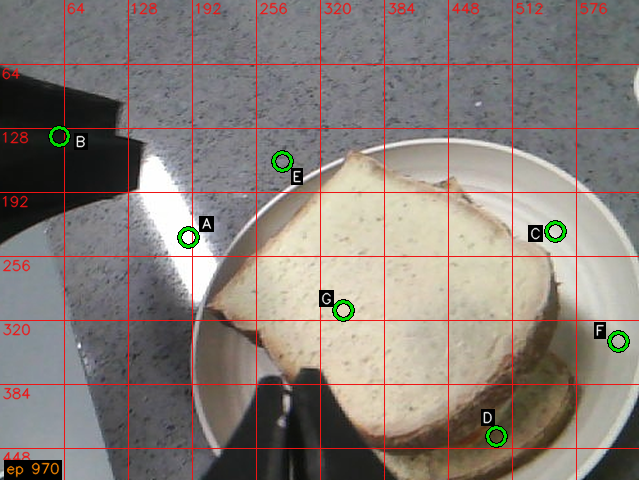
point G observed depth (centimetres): 26.3
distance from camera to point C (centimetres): 29.6
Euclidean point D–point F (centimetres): 6.1
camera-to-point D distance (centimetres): 24.5
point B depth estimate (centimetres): 23.9
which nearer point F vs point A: point F
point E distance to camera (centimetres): 39.9
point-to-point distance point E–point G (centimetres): 16.0
